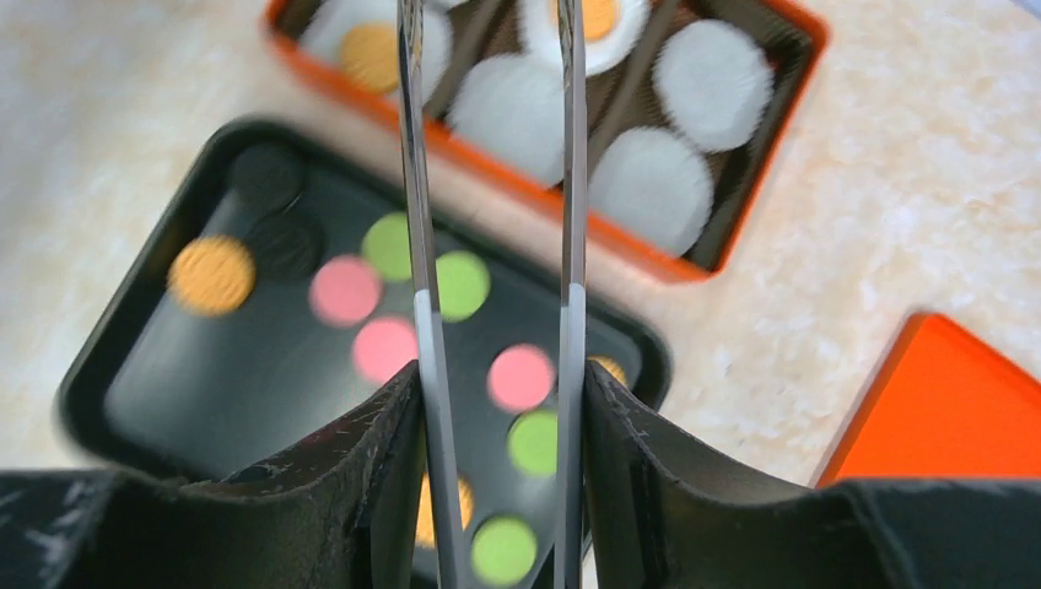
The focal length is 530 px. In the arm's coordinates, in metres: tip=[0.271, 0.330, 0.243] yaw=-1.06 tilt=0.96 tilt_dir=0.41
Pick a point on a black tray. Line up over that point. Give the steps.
Black tray: pixel (197, 392)
Where the gripper would land: (465, 353)
Gap right in the picture ≈ -0.175 m
Gap up in the picture ≈ -0.027 m
Picture right, in the arm's axes = (cos(yaw), sin(yaw)) = (cos(-1.06), sin(-1.06)) = (0.489, -0.872)
Picture up, in the arm's axes = (-sin(yaw), cos(yaw)) = (0.872, 0.489)
Move = gap right × picture right + gap up × picture up = -0.175 × (0.489, -0.872) + (-0.027) × (0.872, 0.489) = (-0.109, 0.139) m
Goal = tip + move = (0.271, 0.330) + (-0.109, 0.139) = (0.162, 0.469) m
Length of the move = √((-0.109)² + 0.139²) = 0.177 m
Lined up before moving (within 0.02 m)? 0.177 ≥ 0.02, so no
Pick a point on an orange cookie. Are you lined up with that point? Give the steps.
Orange cookie: pixel (211, 276)
Where the gripper would land: (465, 353)
Gap right in the picture ≈ -0.164 m
Gap up in the picture ≈ 0.048 m
Picture right, in the arm's axes = (cos(yaw), sin(yaw)) = (cos(-1.06), sin(-1.06)) = (0.489, -0.872)
Picture up, in the arm's axes = (-sin(yaw), cos(yaw)) = (0.872, 0.489)
Move = gap right × picture right + gap up × picture up = -0.164 × (0.489, -0.872) + 0.048 × (0.872, 0.489) = (-0.038, 0.166) m
Goal = tip + move = (0.271, 0.330) + (-0.038, 0.166) = (0.233, 0.496) m
Length of the move = √((-0.038)² + 0.166²) = 0.170 m
Lined up (within 0.02 m)? 0.170 ≥ 0.02, so no
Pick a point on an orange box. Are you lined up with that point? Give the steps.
Orange box: pixel (670, 269)
Where the gripper would land: (465, 353)
Gap right in the picture ≈ 0.130 m
Gap up in the picture ≈ 0.057 m
Picture right, in the arm's axes = (cos(yaw), sin(yaw)) = (cos(-1.06), sin(-1.06)) = (0.489, -0.872)
Picture up, in the arm's axes = (-sin(yaw), cos(yaw)) = (0.872, 0.489)
Move = gap right × picture right + gap up × picture up = 0.130 × (0.489, -0.872) + 0.057 × (0.872, 0.489) = (0.113, -0.085) m
Goal = tip + move = (0.271, 0.330) + (0.113, -0.085) = (0.384, 0.245) m
Length of the move = √(0.113² + (-0.085)²) = 0.141 m
Lined up (within 0.02 m)? 0.141 ≥ 0.02, so no
